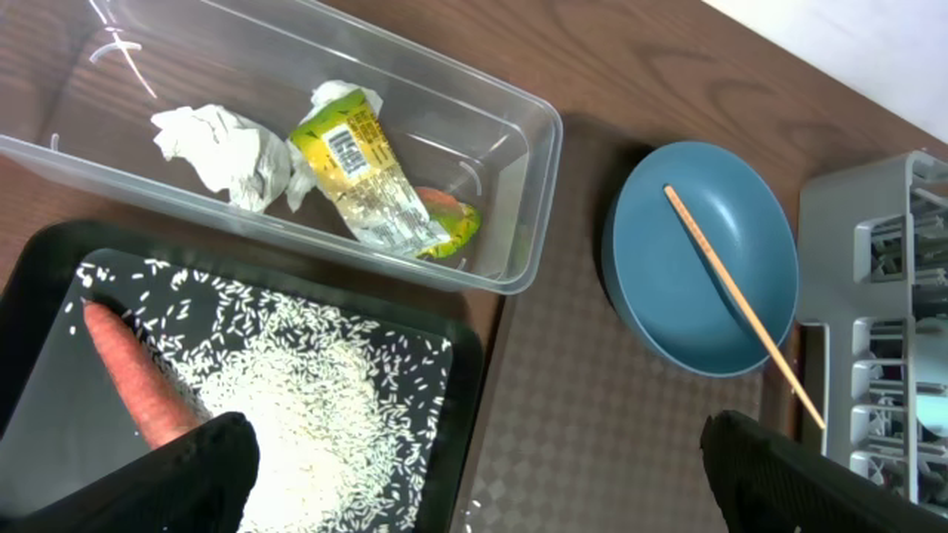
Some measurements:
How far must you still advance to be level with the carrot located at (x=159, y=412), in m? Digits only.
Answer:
0.143
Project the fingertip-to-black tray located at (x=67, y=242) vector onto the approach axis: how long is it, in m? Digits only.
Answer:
0.199
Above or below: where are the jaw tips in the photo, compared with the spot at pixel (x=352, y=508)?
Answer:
above
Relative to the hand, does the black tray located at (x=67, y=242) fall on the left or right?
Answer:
left
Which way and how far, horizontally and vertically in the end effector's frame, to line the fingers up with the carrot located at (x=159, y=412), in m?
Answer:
0.187 left; 0.128 down
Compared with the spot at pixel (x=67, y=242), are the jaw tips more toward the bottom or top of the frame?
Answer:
bottom
